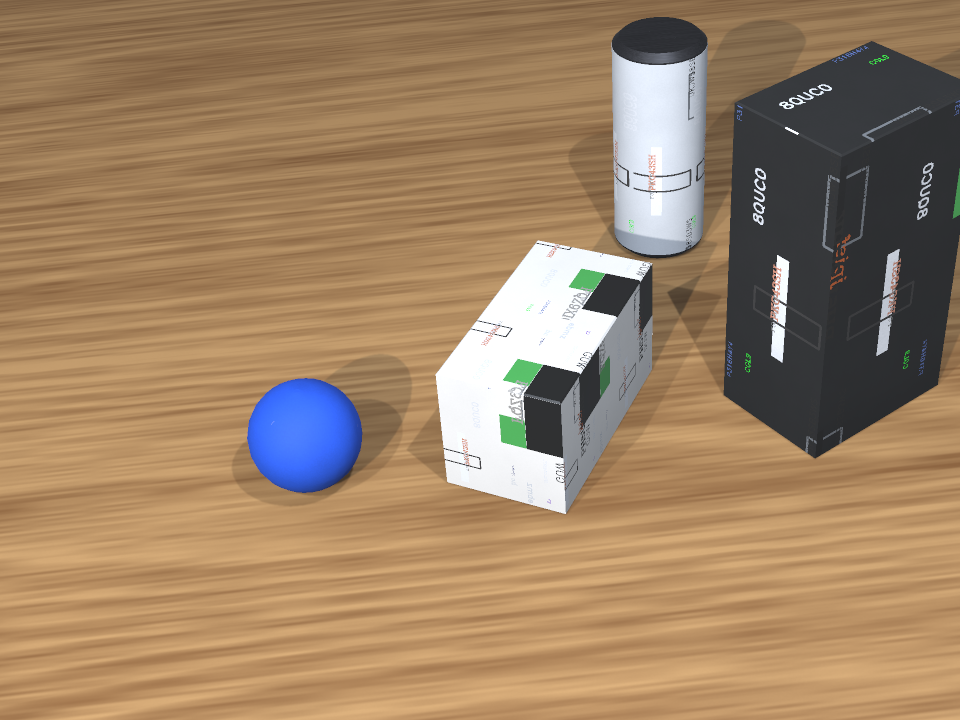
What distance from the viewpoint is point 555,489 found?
739 millimetres

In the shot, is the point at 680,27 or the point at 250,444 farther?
the point at 680,27

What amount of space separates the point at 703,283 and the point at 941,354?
0.153 meters

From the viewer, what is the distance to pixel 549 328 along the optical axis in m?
0.750

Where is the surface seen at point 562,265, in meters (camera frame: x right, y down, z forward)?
(0.042, -0.049, 0.792)

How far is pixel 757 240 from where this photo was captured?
732 millimetres

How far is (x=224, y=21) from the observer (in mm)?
1218

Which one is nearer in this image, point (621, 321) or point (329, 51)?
point (621, 321)

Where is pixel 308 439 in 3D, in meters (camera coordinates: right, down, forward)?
(-0.082, 0.038, 0.736)

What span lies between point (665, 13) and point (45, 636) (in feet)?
2.298

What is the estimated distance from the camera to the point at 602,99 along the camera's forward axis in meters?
1.075

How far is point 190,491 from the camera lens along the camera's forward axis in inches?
30.68

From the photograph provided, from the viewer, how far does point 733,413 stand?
79.9 cm

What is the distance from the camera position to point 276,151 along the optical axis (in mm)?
1048

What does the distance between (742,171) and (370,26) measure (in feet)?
1.785

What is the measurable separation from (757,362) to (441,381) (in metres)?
0.164

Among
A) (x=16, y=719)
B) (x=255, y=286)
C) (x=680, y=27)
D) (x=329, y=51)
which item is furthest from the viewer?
(x=329, y=51)

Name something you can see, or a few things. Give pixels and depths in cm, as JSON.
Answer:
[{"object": "can", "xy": [659, 135], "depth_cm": 86.0}, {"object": "ball", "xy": [304, 435], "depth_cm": 73.6}]
